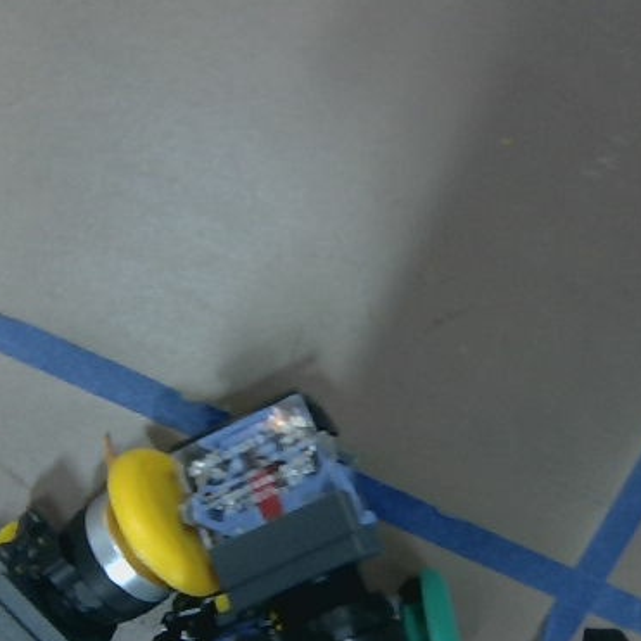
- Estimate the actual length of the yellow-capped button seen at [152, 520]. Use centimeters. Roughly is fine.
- Estimated 3 cm.
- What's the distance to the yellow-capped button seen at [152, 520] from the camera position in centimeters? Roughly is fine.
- 18 cm, roughly.
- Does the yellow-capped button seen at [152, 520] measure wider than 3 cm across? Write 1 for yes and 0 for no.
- 0
